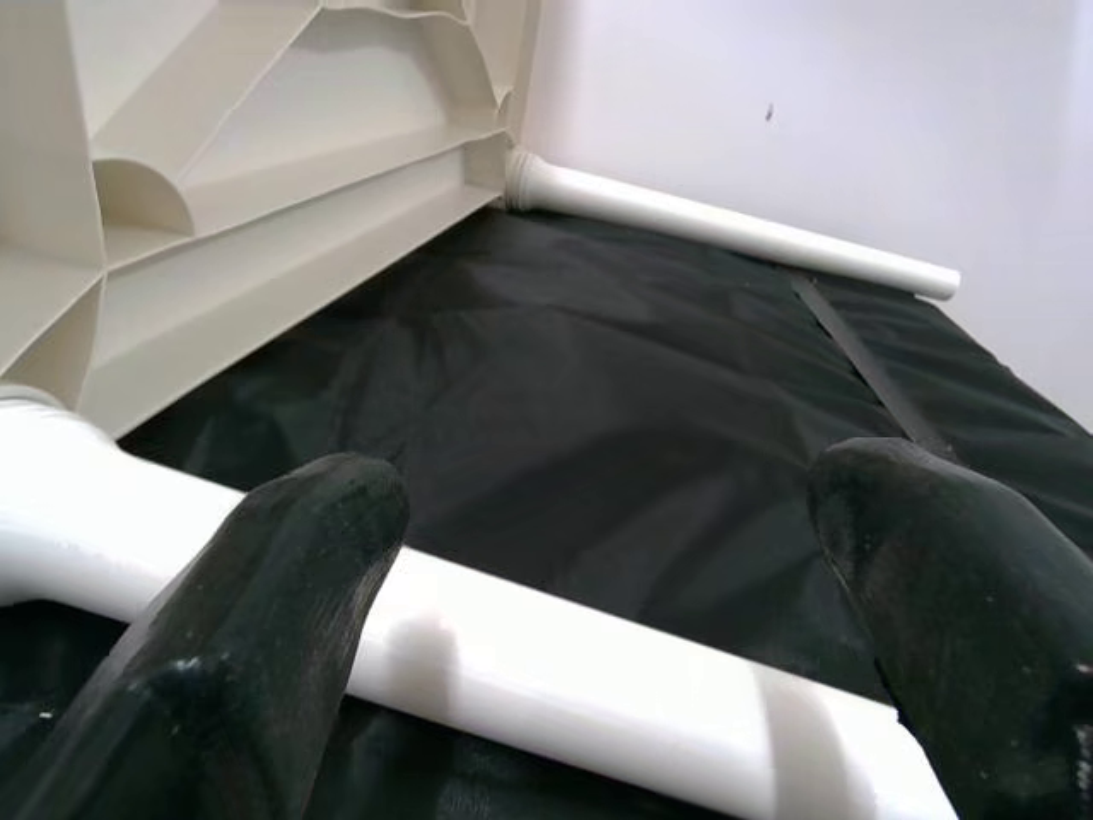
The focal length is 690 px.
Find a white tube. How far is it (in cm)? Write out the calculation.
Location: (537, 183)
Endpoints: (508, 176), (944, 298)
Size in the image = sqrt((944 - 508)^2 + (298 - 176)^2) = 453 px
True size ≈ 36.2 cm
Distance = focal length * true size / size in the image = 690 * 36.2 / 453 = 55.1 cm
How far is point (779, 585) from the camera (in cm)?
19.0
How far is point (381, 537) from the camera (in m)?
0.093
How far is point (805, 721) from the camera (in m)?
0.135
